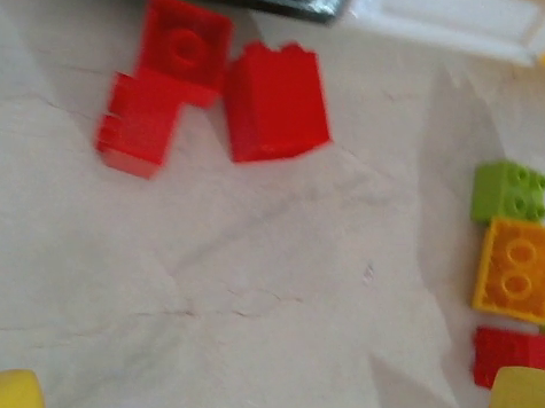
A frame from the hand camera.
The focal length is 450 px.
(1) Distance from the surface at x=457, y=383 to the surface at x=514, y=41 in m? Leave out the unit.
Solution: 0.176
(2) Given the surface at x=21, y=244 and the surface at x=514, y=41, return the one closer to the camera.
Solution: surface at x=21, y=244
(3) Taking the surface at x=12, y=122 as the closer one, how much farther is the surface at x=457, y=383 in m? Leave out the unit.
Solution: 0.070
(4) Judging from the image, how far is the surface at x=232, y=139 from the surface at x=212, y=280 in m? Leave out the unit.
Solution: 0.060
